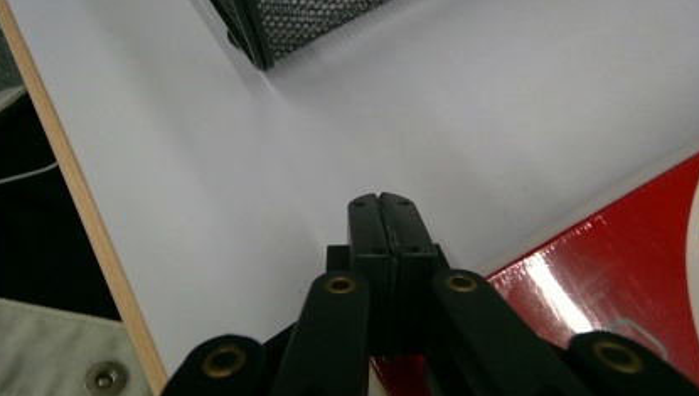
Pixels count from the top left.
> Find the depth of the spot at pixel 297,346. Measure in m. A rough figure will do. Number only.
0.05
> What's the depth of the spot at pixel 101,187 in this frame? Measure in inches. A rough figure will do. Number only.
6
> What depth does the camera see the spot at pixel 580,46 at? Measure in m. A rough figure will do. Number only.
0.17
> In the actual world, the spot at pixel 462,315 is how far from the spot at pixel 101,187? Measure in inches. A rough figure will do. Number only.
6
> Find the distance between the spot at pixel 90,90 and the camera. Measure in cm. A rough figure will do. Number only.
17
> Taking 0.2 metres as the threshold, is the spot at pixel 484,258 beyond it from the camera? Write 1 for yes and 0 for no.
0
